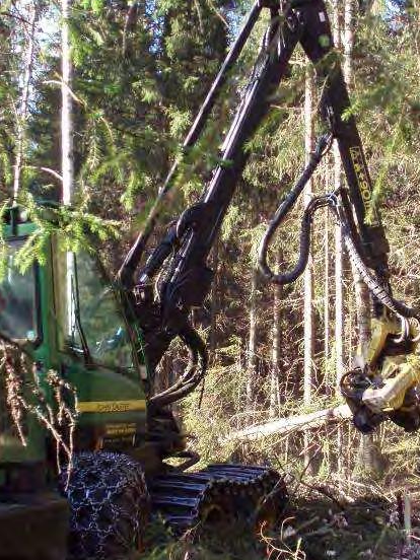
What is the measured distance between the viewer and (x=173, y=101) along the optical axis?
20.1 meters

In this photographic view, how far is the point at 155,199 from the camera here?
4.06 m

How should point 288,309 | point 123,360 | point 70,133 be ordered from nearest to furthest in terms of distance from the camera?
point 123,360 < point 70,133 < point 288,309

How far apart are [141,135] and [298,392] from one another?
64.7ft

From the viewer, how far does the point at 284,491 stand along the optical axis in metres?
8.88

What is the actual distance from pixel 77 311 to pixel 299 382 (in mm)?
16145

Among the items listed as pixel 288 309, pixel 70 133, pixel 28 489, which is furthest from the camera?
pixel 288 309

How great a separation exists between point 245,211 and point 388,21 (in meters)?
12.8

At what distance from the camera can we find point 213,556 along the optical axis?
6.74m

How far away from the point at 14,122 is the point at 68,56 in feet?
1.28

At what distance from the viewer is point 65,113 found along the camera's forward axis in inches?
550

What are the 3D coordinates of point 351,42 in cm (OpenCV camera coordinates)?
(179, -300, 1245)

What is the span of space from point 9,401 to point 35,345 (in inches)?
137

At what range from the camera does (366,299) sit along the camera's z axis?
51.9 feet

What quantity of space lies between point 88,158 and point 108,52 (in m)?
0.81

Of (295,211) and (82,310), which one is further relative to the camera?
(295,211)

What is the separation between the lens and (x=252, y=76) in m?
9.20

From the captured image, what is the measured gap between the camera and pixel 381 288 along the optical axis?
935 cm

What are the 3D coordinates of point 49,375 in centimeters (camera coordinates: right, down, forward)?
(-64, 38, 391)

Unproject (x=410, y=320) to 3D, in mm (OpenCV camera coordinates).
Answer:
(1930, 385, 9319)

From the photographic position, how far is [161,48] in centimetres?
1926

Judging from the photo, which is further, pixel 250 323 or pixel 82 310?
pixel 250 323

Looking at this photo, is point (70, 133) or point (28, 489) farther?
point (70, 133)
